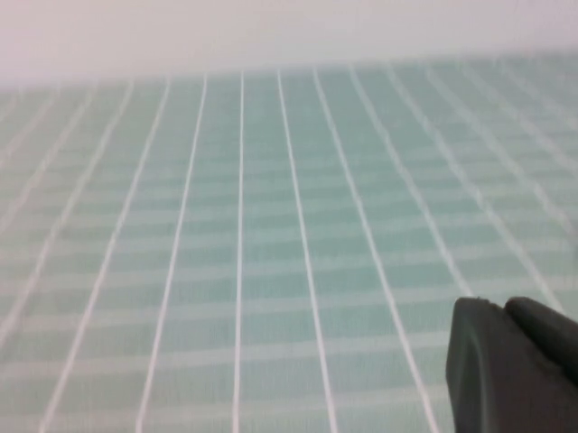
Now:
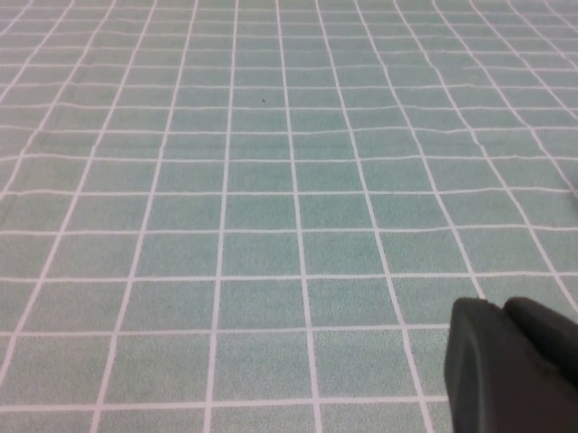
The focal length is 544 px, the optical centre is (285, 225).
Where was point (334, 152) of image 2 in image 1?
[343, 222]
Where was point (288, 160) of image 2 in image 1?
[299, 233]
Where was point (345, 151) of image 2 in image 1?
[354, 220]
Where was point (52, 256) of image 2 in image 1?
[78, 347]
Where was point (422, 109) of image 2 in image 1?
[425, 173]
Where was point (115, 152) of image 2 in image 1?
[134, 238]
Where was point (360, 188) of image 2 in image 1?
[371, 257]
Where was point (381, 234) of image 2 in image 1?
[394, 301]
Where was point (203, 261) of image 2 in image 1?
[223, 341]
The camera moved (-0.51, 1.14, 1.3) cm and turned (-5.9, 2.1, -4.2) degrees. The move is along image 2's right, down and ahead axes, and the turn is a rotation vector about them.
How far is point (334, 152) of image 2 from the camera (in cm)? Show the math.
Match in image 1: (343, 222)
Lens distortion: small
Corrected for the turn = (343, 222) rotated by (5.9, -2.1, 4.2) degrees = (325, 169)
Parallax in y = 169 - 152 = 17 px
Pixels from centre = 169 - 225 = -56 px
Depth = (focal length * move down - pixels from centre * move ahead) / parallax = (544 * 1.14 - (-56) * 1.3) / 17 = (620.16 - (-72.8)) / 17 = 692.96 / 17 = 40.8 cm
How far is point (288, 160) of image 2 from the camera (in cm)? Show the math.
Match in image 1: (299, 233)
Lens distortion: small
Corrected for the turn = (299, 233) rotated by (5.9, -2.1, 4.2) degrees = (281, 177)
Parallax in y = 177 - 160 = 17 px
Pixels from centre = 177 - 225 = -48 px
Depth = (focal length * move down - pixels from centre * move ahead) / parallax = (544 * 1.14 - (-48) * 1.3) / 17 = (620.16 - (-62.4)) / 17 = 682.56 / 17 = 40.2 cm
